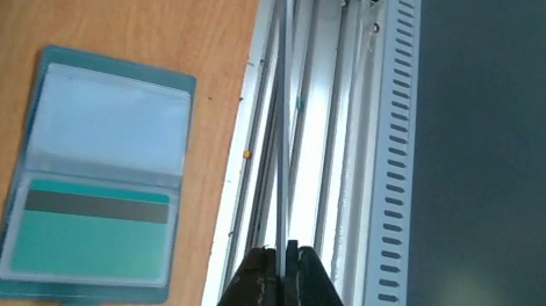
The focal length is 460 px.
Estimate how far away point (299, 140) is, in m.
0.369
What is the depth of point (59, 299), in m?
0.265
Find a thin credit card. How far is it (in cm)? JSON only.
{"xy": [80, 230], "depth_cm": 27.7}
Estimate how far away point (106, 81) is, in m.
0.308
